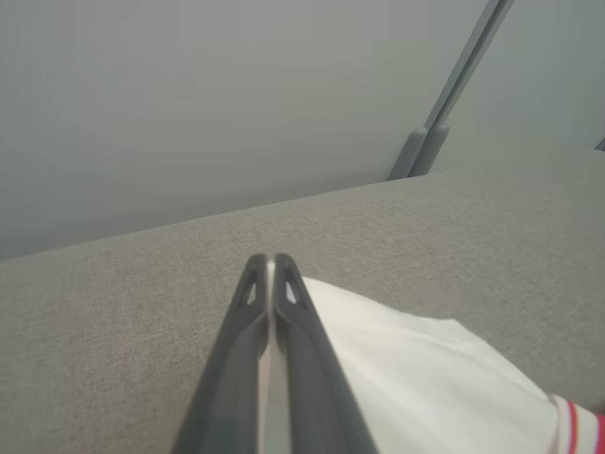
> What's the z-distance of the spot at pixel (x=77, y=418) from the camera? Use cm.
11.0 centimeters.
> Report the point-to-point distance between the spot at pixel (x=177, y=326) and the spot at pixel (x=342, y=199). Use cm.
16.9 centimeters.
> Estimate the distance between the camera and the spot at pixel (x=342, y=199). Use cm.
26.5 centimeters.
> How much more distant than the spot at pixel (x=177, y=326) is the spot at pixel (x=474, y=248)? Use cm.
9.6 centimeters.
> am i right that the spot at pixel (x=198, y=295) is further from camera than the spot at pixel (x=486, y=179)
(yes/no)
No.
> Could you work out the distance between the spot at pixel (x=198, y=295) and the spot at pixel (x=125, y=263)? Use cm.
5.0 centimeters.
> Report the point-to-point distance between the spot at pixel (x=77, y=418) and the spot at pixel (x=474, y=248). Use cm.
26.5 centimeters.
